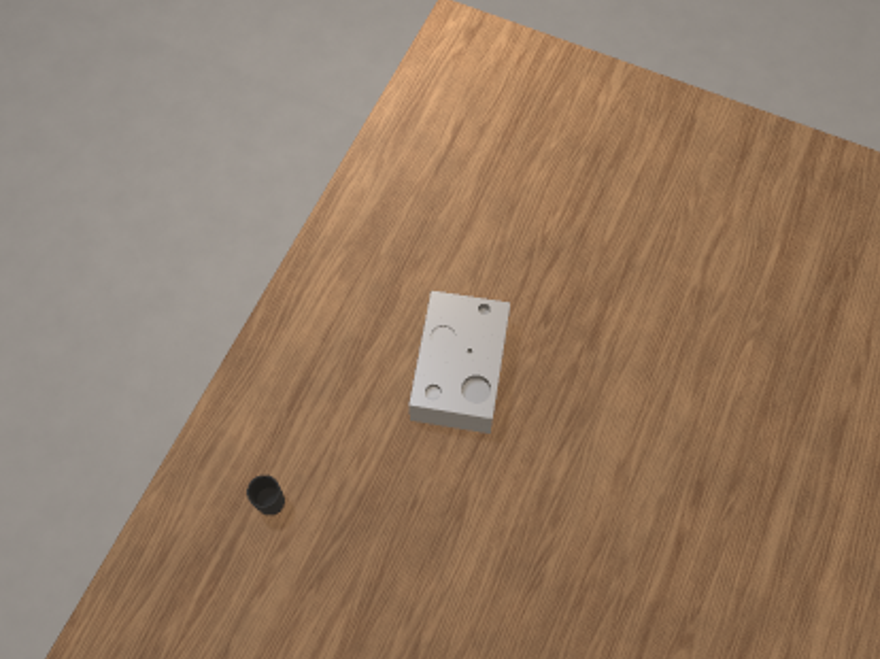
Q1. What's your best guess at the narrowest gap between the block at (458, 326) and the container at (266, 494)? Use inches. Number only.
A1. 6

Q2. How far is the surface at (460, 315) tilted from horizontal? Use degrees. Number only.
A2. 1

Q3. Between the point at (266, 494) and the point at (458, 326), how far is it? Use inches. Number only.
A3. 11

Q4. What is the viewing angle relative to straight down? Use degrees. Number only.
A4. 23

